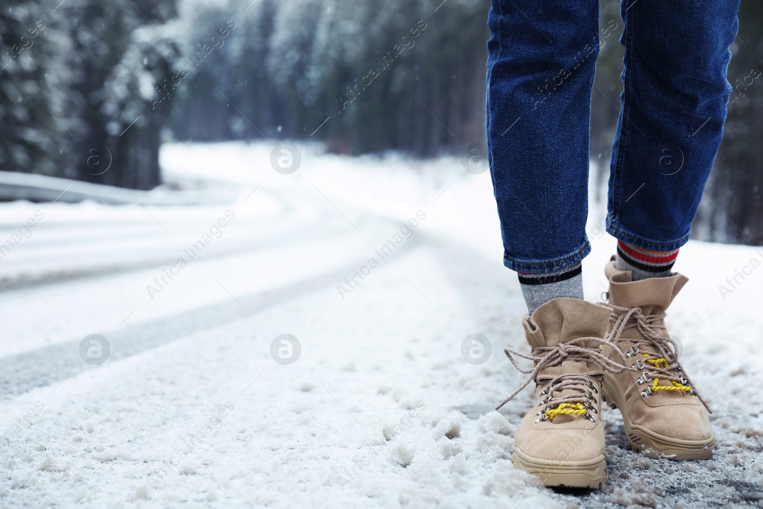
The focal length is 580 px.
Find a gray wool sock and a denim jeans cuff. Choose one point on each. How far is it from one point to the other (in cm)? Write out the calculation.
Gray wool sock: at (551, 286), depth ~ 65.3 cm
Denim jeans cuff: at (549, 263), depth ~ 64.1 cm
Gap across the image ~ 2.7 cm
Depth gap = 65.3 - 64.1 = 1.2 cm
Total distance = sqrt(gap across the image**2 + depth gap**2) = sqrt(2.7**2 + 1.2**2) = 3.0 cm
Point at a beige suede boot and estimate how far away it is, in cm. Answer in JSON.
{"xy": [655, 371], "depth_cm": 68.2}
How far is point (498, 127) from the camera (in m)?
0.638
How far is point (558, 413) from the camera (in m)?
0.604
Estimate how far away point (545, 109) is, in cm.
62.4
